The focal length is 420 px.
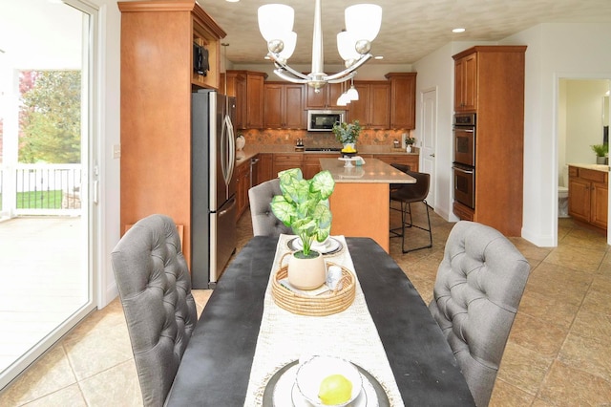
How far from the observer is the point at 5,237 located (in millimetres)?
2561

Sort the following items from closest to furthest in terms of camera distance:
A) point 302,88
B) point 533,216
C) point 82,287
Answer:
1. point 82,287
2. point 533,216
3. point 302,88

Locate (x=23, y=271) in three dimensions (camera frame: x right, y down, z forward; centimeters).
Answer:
(-208, 50, 309)

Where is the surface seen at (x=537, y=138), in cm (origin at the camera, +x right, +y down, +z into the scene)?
(274, -77, 494)

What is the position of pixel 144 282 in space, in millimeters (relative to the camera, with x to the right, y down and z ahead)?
(-507, 248, 1320)

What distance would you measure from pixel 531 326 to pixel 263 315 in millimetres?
2317

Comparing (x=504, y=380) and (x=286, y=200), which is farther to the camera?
(x=504, y=380)

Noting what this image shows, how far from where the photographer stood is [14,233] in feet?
8.63

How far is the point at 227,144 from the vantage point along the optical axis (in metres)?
3.73

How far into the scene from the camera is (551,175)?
4.91 metres

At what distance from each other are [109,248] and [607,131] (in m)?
7.00

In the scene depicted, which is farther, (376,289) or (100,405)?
(100,405)

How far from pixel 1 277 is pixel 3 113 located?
1.10 metres

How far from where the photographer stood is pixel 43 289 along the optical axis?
10.3 feet

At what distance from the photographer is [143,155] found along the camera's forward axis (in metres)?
3.35

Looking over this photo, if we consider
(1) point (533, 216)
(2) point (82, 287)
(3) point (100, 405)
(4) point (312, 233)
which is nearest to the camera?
(4) point (312, 233)

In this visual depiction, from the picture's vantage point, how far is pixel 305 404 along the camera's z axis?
87cm

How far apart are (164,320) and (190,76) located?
2.39 meters

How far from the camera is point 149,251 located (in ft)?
4.62

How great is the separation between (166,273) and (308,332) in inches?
23.3

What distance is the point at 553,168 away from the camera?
4.90m

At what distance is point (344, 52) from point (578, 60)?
3933mm

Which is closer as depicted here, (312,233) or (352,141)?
(312,233)
